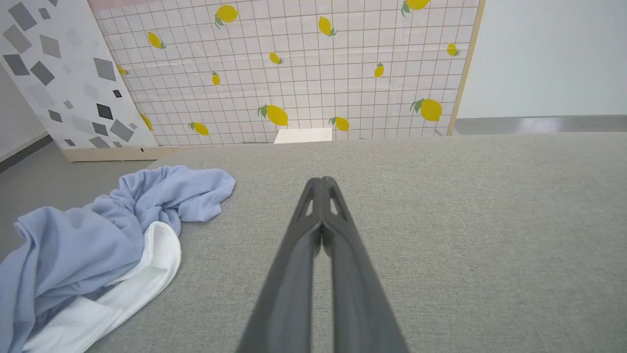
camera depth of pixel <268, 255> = 10in.
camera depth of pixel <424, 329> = 7in.
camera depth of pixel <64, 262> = 7in.
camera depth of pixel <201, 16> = 30in.
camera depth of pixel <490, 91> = 40in.
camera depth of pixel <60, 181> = 42in.
